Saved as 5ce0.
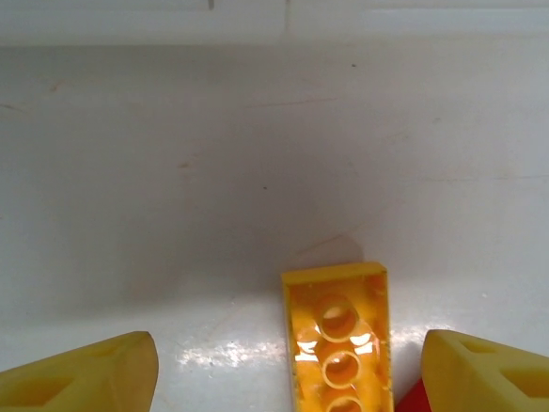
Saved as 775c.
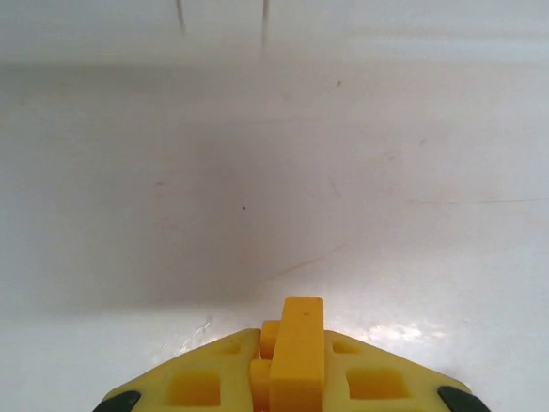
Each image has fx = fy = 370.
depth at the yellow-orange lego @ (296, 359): 0.07m.
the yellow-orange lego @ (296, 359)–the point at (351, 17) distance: 0.10m.
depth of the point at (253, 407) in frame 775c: 0.06m.
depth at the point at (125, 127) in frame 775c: 0.11m.
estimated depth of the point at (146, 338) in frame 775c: 0.12m.
